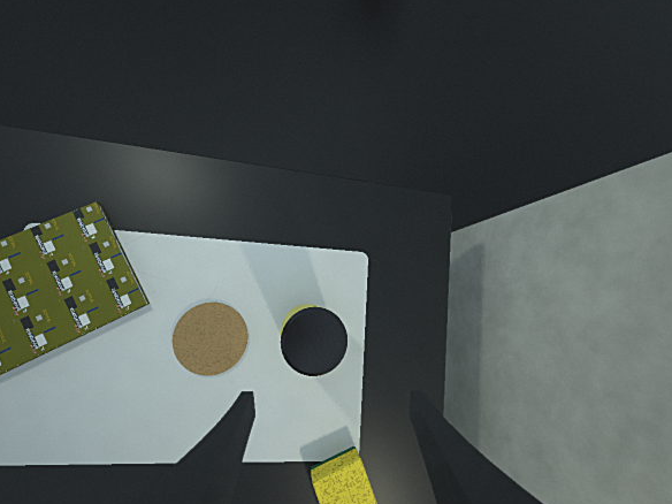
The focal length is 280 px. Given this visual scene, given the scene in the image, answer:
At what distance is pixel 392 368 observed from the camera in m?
0.426

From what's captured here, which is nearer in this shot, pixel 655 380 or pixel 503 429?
pixel 655 380

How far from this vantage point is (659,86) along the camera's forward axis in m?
1.690

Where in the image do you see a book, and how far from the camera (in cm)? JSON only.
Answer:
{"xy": [39, 292], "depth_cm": 34.3}

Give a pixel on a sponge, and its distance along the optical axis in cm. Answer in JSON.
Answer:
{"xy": [346, 496], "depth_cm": 35.7}

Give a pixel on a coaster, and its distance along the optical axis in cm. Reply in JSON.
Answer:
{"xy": [210, 338], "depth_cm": 37.9}

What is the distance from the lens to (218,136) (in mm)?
1185

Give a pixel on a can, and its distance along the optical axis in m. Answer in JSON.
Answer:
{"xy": [313, 340], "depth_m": 0.302}

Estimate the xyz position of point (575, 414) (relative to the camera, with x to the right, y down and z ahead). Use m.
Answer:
(0.331, 0.226, 0.401)

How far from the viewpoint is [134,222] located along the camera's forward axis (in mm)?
387

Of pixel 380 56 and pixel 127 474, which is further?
pixel 380 56

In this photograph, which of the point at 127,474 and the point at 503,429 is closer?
the point at 127,474

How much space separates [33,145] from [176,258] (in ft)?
0.810

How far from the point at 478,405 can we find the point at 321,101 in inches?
49.98

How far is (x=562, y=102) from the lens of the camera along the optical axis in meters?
1.547

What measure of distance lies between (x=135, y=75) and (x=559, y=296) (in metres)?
1.584

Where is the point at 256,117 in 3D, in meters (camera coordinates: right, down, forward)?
(-0.349, -0.576, 1.228)

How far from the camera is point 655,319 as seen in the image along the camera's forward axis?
1.101ft

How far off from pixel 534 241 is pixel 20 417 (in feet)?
2.587

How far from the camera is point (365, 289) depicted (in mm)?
434

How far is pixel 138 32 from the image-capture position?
1.186m
